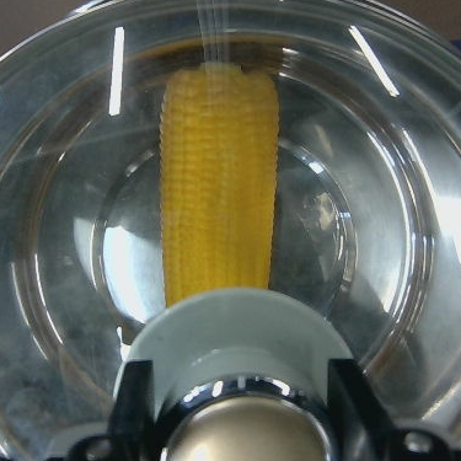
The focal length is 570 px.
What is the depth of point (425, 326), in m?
0.267
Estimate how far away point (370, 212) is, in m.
0.287
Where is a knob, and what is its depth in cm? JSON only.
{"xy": [231, 454], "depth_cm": 12.7}
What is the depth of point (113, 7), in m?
0.188
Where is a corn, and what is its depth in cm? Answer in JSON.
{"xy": [219, 181], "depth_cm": 23.3}
